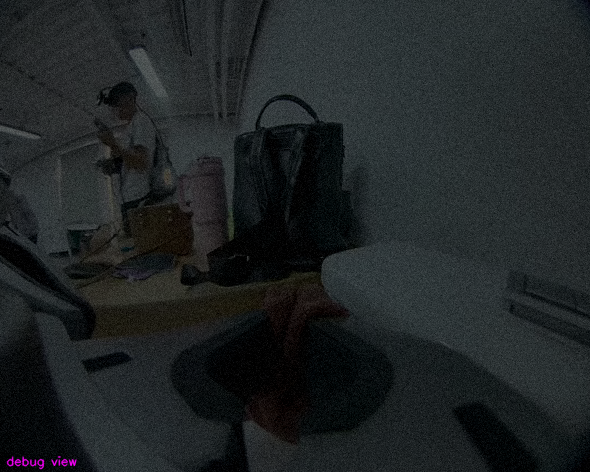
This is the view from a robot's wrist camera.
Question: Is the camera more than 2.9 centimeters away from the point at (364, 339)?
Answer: Yes.

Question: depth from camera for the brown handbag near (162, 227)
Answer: Approx. 40.0 centimeters.

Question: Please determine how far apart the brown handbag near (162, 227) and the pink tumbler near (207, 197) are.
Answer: Approx. 19.2 centimeters.

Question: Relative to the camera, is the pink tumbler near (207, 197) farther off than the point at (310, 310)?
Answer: Yes.

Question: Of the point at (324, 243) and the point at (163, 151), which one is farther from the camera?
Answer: The point at (163, 151).

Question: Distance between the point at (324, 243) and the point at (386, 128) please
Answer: Approx. 26.5 centimeters.

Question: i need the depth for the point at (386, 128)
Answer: Approx. 27.4 centimeters.

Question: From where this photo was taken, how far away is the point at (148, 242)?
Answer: Approx. 38.8 centimeters.

